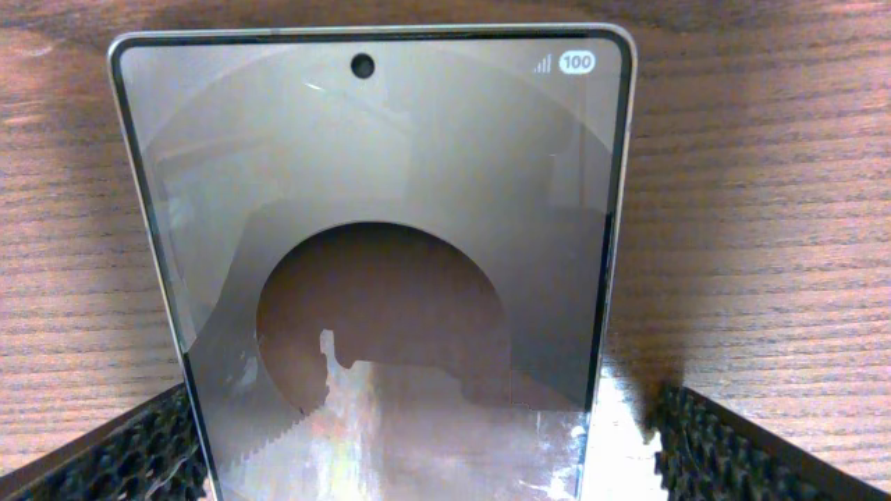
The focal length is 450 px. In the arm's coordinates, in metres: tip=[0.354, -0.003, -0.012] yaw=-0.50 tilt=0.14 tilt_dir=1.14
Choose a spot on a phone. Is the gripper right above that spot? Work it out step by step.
Phone: pixel (379, 166)
Spot straight below the gripper: (444, 411)
Gap right in the image: about -0.011 m
Gap up in the image: about 0.051 m
Image right, in the arm's axes = (cos(yaw), sin(yaw)) = (cos(-0.50), sin(-0.50)) = (0.878, -0.479)
Image up, in the arm's axes = (-sin(yaw), cos(yaw)) = (0.479, 0.878)
Move = gap right * image right + gap up * image up = -0.011 * (0.878, -0.479) + 0.051 * (0.479, 0.878) = (0.015, 0.050) m
Target = tip + move = (0.354, -0.003) + (0.015, 0.050) = (0.369, 0.047) m
Length of the move = sqrt(0.015^2 + 0.050^2) = 0.052 m
Lined up (within 0.02 m)? 0.052 >= 0.02, so no
